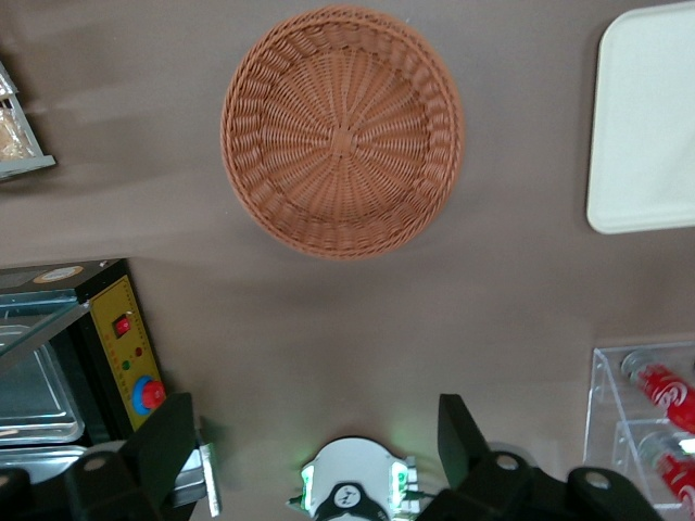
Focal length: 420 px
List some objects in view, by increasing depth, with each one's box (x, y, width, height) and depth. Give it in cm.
- round wicker basket: [222, 5, 242, 254], 54.0 cm
- red soda bottle: [621, 351, 74, 82], 54.5 cm
- white rectangular tray: [587, 1, 108, 232], 54.6 cm

